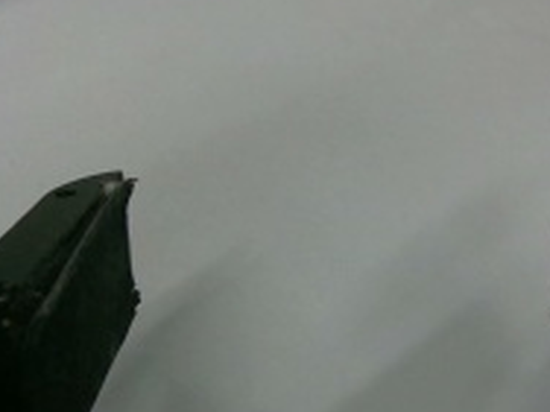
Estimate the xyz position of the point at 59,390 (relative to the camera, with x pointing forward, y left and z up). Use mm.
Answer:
(69, 23, -19)

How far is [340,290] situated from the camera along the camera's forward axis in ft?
0.390

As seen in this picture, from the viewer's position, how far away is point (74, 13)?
0.507 ft

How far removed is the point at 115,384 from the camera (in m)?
0.109

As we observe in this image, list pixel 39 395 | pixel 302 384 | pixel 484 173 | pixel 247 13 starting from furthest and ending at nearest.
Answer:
pixel 247 13
pixel 484 173
pixel 302 384
pixel 39 395

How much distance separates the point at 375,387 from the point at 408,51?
0.266 feet

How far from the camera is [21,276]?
6.5 centimetres

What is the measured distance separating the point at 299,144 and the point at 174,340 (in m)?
0.049

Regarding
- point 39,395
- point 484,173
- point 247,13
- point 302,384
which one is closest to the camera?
point 39,395

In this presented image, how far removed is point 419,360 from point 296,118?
57 mm

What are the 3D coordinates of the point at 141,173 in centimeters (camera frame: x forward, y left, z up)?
(13.1, 2.7, 0.7)

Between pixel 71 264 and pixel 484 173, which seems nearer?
pixel 71 264

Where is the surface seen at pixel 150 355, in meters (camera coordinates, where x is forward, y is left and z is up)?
(0.112, 0.021, -0.026)

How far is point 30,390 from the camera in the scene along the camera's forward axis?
0.063 meters

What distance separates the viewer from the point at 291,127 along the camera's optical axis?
13.8cm

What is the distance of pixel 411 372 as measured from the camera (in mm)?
112

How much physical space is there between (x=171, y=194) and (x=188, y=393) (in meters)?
0.039

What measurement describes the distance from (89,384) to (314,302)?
0.050 meters

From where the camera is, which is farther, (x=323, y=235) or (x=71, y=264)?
(x=323, y=235)

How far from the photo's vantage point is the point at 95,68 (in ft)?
0.477

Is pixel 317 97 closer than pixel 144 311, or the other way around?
pixel 144 311

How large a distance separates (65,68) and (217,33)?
0.036m

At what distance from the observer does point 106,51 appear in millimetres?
148
